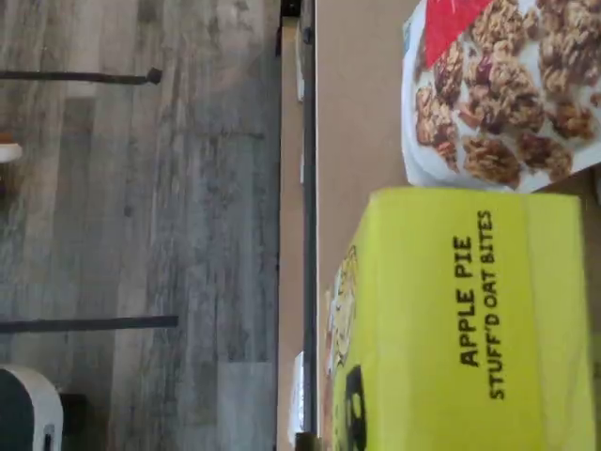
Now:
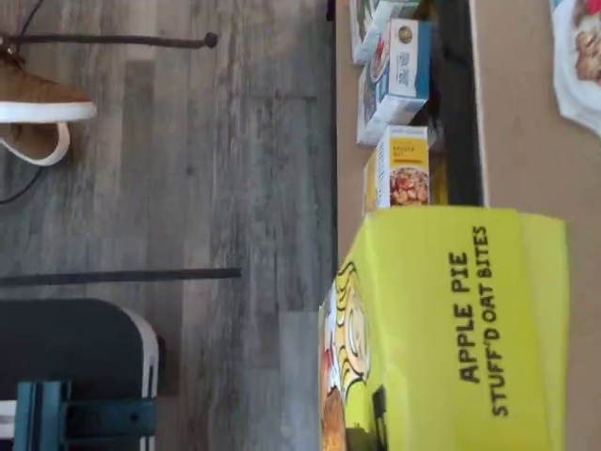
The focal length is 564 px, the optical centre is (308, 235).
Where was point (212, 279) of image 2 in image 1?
[147, 328]
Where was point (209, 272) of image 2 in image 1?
[144, 321]
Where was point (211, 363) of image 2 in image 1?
[143, 419]
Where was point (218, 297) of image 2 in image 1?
[153, 347]
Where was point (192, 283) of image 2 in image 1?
[125, 332]
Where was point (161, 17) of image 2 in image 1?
[105, 53]
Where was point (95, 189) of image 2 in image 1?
[26, 232]
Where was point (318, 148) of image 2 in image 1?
[265, 188]
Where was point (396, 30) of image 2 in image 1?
hidden
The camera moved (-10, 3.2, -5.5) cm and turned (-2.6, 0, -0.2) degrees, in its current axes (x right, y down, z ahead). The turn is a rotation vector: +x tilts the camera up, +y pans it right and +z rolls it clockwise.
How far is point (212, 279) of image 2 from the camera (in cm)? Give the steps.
Same point in image 1: (147, 328)
Lens distortion: small
Corrected for the turn = (147, 328) rotated by (2.6, 0, 0.2) degrees = (148, 301)
Disparity in x = 148 - 212 = -64 px
Pixels from centre = 148 - 308 = -160 px
Depth = (focal length * move right - pixels from centre * move ahead) / disparity = (564 * (-10) - (-160) * (-5.5)) / (-64) = (-5640 - 880) / (-64) = -6520 / (-64) = 101.9 cm
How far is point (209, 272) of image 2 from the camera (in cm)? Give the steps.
Same point in image 1: (144, 321)
Lens distortion: small
Corrected for the turn = (144, 321) rotated by (2.6, 0, 0.2) degrees = (145, 294)
Disparity in x = 145 - 209 = -64 px
Pixels from centre = 145 - 308 = -163 px
Depth = (focal length * move right - pixels from centre * move ahead) / disparity = (564 * (-10) - (-163) * (-5.5)) / (-64) = (-5640 - 896.5) / (-64) = -6536.5 / (-64) = 102.1 cm
